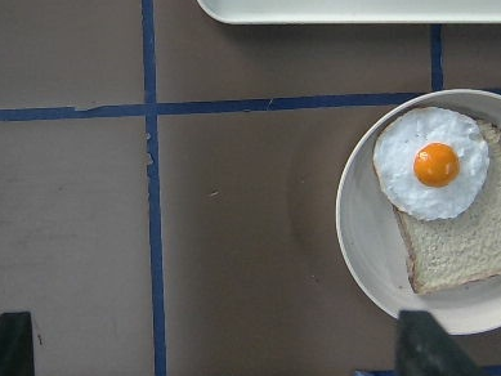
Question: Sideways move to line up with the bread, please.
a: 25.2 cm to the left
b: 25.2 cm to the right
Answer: b

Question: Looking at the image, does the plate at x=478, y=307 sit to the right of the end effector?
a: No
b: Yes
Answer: b

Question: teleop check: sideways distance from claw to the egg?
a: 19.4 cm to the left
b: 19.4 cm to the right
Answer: b

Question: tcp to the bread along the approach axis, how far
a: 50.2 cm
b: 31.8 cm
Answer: b

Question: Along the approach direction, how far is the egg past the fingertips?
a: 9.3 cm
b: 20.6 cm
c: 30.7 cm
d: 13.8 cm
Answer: c

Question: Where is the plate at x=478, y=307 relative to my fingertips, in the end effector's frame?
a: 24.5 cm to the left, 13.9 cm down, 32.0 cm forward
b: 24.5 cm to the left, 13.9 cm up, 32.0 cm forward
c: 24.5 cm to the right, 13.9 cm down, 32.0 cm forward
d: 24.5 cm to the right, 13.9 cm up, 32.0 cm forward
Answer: c

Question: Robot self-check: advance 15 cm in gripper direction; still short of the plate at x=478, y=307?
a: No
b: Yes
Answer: b

